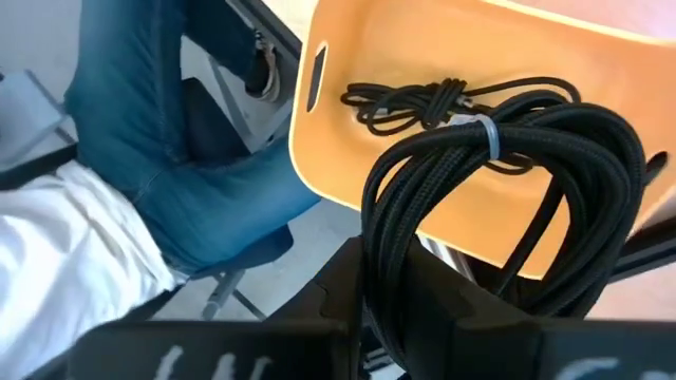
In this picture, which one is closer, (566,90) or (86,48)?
(566,90)

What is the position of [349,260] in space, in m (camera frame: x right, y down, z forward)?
(0.003, 0.017, 0.087)

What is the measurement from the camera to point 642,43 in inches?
6.41

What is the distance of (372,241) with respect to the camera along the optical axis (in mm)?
90

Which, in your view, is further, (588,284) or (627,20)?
(627,20)

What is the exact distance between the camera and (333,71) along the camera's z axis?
0.235m

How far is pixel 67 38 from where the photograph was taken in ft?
4.291

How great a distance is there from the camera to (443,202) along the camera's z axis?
0.250 meters

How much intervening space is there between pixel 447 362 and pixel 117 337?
5.1 cm

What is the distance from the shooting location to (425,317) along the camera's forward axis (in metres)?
0.070

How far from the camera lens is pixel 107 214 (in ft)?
2.176

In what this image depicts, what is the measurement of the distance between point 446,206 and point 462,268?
0.045 meters

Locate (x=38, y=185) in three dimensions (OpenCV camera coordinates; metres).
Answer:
(-0.593, -0.013, 0.672)

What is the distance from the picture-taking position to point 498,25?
0.724 ft

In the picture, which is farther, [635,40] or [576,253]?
[635,40]

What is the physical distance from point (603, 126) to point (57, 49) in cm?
181.3

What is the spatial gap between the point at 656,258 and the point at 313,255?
127.6 centimetres

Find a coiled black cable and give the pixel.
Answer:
(506, 190)
